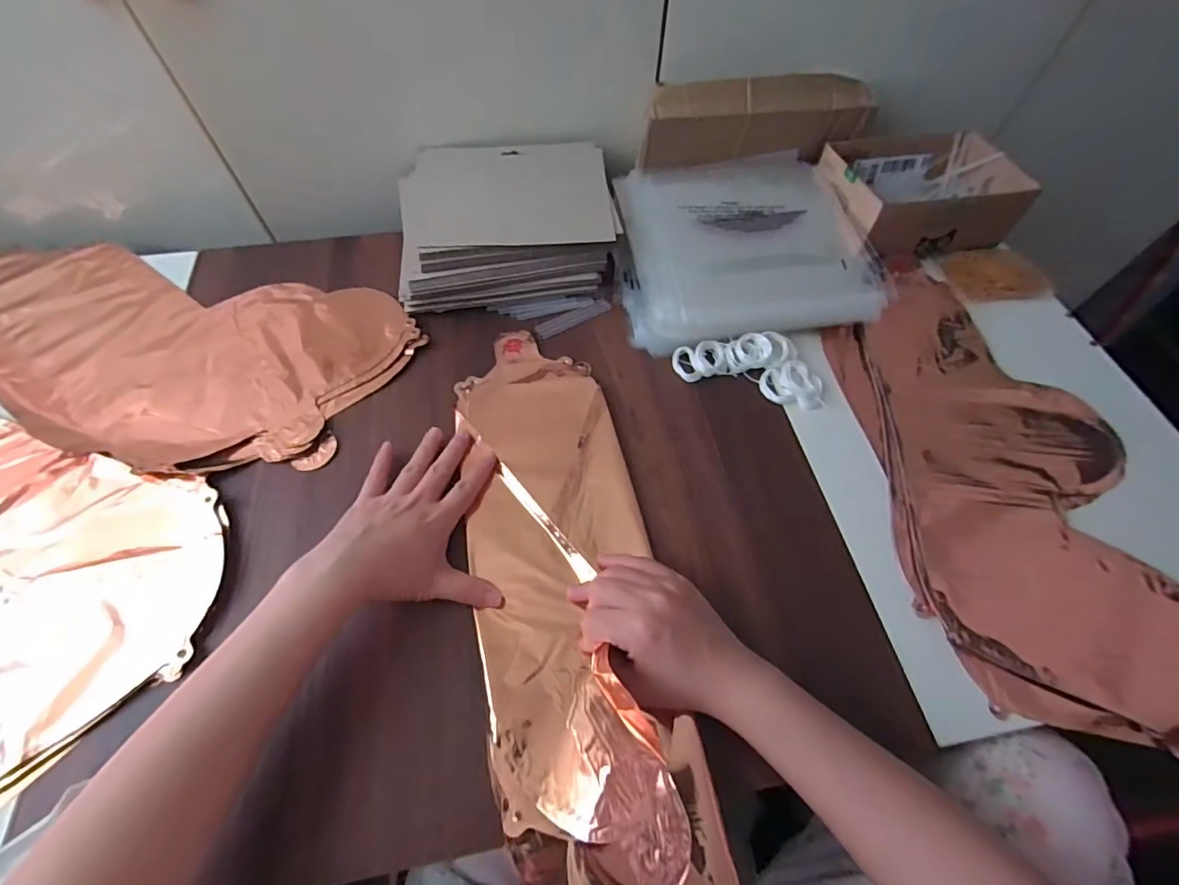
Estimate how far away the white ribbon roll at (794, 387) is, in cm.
45.7
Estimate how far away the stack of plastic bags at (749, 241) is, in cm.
52.9
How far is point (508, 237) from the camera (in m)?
0.494
